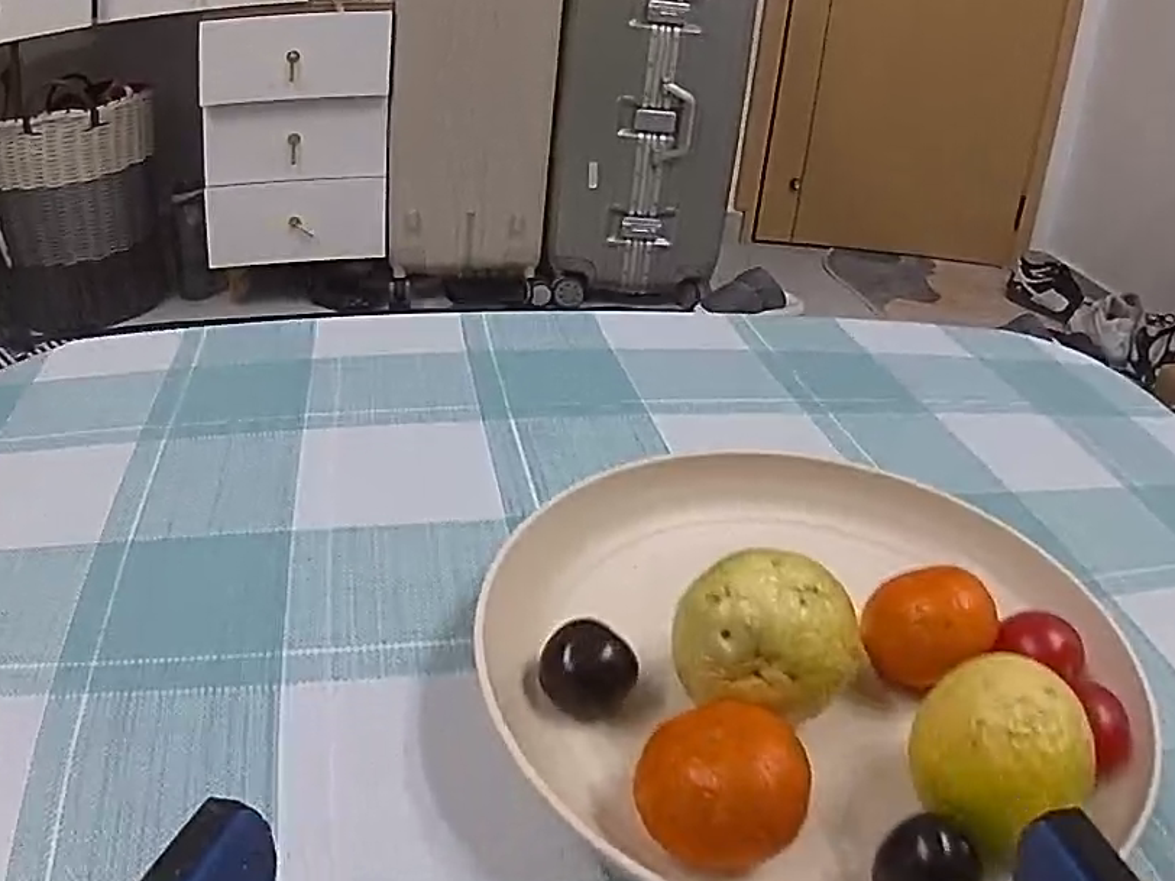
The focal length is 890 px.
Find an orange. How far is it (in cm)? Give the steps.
Location: (727, 770)
Edges: (645, 827), (802, 748)
Span in the image = √((802 − 645)² + (827 − 748)²) = 176 px
Real span ≈ 3.9 cm
Depth = focal length × real span ÷ span in the image = 890 × 3.9 ÷ 176 = 19.7 cm
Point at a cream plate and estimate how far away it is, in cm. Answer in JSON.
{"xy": [622, 541], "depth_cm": 29.4}
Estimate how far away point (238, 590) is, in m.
0.270
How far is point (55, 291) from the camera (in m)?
1.373
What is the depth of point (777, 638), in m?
0.210
